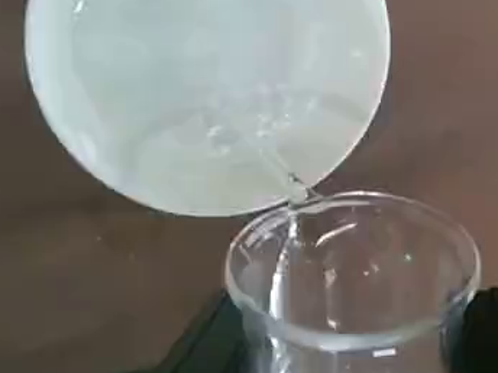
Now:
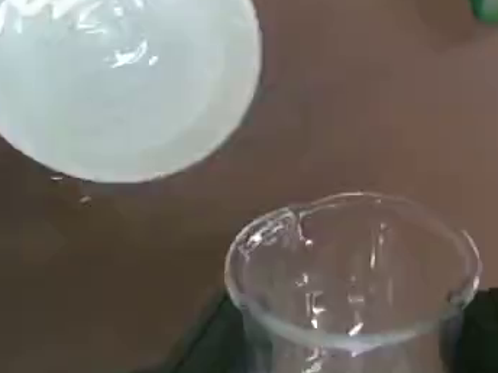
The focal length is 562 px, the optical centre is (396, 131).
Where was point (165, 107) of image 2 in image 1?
[255, 124]
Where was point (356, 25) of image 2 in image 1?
[496, 68]
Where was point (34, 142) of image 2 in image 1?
[91, 146]
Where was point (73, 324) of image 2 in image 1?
[92, 339]
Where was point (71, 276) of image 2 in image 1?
[103, 287]
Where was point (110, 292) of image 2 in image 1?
[141, 313]
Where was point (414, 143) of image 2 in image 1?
out of view
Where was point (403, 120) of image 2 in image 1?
out of view
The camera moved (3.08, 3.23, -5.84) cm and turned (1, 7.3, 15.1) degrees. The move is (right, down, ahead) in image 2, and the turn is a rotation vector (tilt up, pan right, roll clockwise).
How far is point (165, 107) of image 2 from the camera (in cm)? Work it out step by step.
Same point in image 1: (255, 124)
Lens distortion: small
Corrected for the turn = (255, 124) rotated by (-1, -7.3, -15.1) degrees = (181, 182)
Disparity in y = 182 - 107 = 75 px
Pixels from centre = 182 - 131 = 51 px
Depth = (focal length * move down - pixels from centre * move ahead) / disparity = (562 * 3.23 - 51 * (-5.84)) / 75 = (1815.26 - (-297.84)) / 75 = 2113.1 / 75 = 28.2 cm
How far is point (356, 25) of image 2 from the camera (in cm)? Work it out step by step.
Same point in image 1: (496, 68)
Lens distortion: small
Corrected for the turn = (496, 68) rotated by (-1, -7.3, -15.1) degrees = (406, 64)
Disparity in x = 406 - 356 = 50 px
Pixels from centre = 406 - 396 = 10 px
Depth = (focal length * move right - pixels from centre * move ahead) / disparity = (562 * 3.08 - 10 * (-5.84)) / 50 = (1730.96 - (-58.4)) / 50 = 1789.36 / 50 = 35.8 cm
